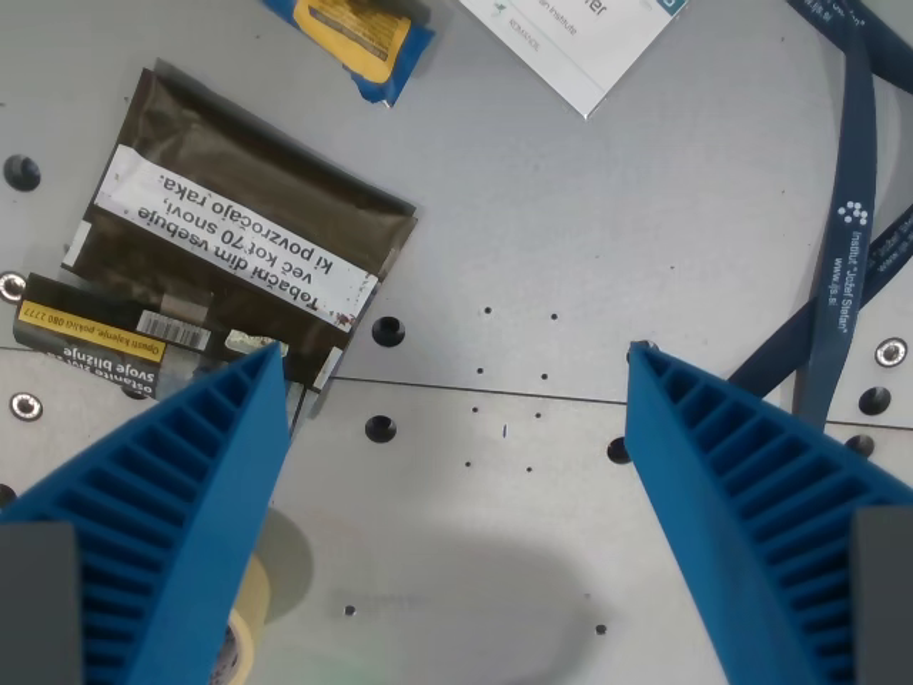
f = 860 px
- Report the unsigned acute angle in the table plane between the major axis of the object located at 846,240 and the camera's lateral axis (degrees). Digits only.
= 87
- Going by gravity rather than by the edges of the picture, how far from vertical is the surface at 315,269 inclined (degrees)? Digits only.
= 89
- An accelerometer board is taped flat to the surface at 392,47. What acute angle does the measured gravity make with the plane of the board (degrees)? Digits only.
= 58
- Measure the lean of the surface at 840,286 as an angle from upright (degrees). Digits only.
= 71
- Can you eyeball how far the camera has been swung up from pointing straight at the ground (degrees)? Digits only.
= 24
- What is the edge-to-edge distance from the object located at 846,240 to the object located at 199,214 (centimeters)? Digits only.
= 21
